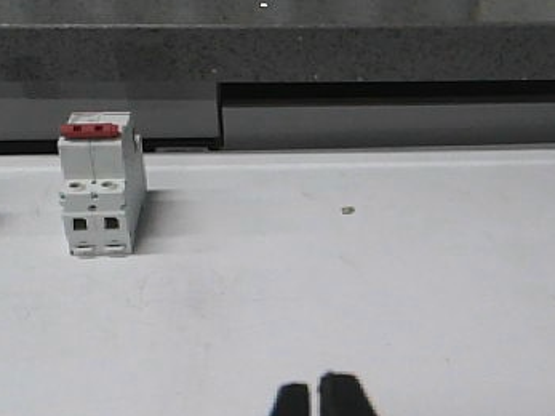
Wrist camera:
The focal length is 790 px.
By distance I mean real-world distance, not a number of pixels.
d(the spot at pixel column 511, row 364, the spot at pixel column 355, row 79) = 10 in.
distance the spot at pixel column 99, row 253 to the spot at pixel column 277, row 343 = 5 in.
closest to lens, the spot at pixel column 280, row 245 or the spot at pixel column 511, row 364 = The spot at pixel column 511, row 364.
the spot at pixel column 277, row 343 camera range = 15 in.
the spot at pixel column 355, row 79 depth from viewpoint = 21 in.
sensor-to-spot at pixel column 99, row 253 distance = 18 in.
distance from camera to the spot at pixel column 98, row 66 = 21 in.
